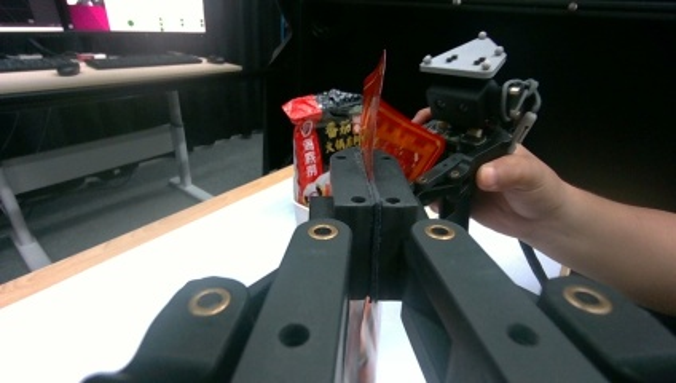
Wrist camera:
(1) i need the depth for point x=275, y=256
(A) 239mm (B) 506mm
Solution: (B) 506mm
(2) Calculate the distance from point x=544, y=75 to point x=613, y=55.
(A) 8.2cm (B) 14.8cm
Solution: (B) 14.8cm
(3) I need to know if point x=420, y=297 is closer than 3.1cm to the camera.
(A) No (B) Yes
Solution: (A) No
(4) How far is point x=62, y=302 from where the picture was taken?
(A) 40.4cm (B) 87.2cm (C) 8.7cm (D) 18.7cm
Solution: (A) 40.4cm
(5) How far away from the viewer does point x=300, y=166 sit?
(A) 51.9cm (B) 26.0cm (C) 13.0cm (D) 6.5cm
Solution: (A) 51.9cm
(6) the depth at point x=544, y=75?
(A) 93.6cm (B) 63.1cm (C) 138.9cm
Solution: (A) 93.6cm
